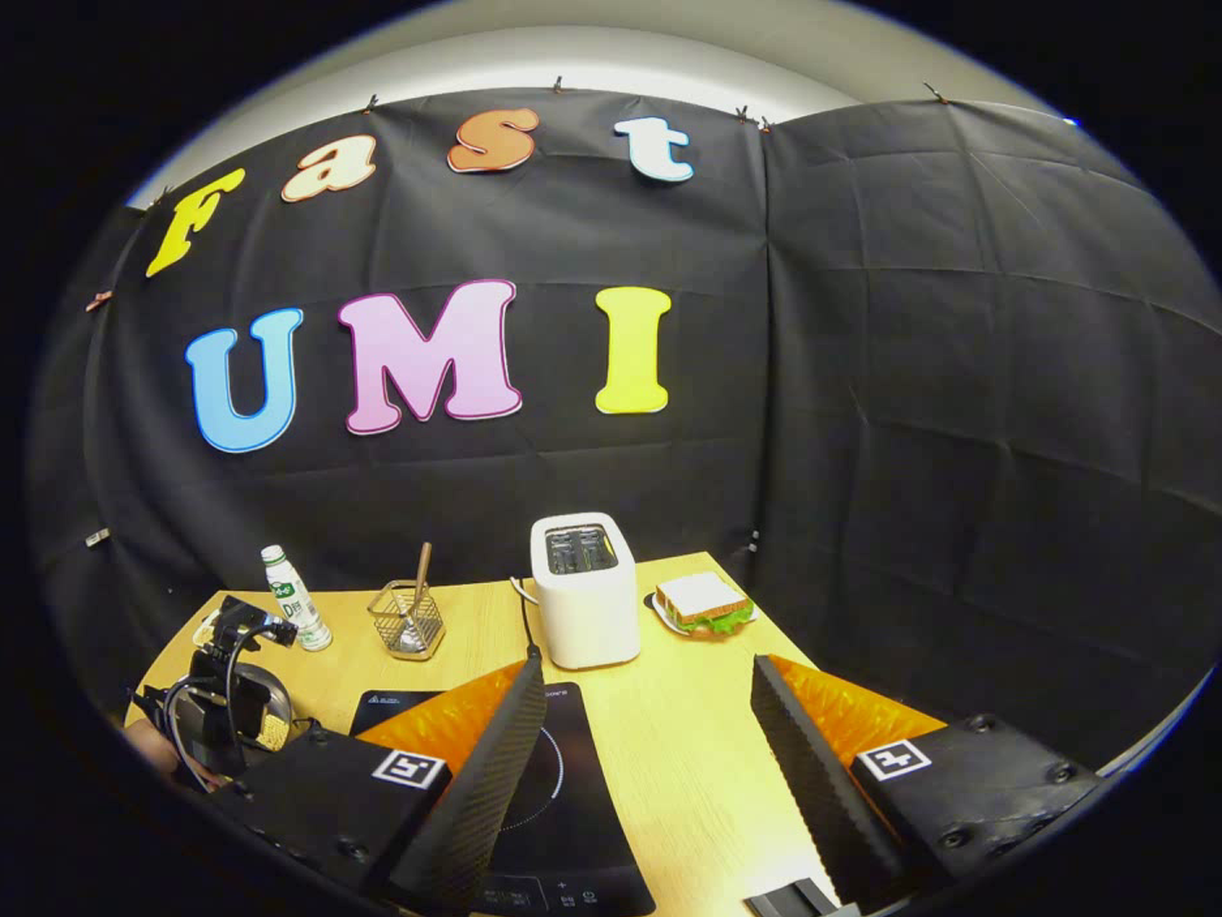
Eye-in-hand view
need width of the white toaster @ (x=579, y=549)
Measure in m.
0.123

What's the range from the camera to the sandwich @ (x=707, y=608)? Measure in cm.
55.9

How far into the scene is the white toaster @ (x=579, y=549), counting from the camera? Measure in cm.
56.4

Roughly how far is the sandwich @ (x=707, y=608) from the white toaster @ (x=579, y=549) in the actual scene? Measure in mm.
203

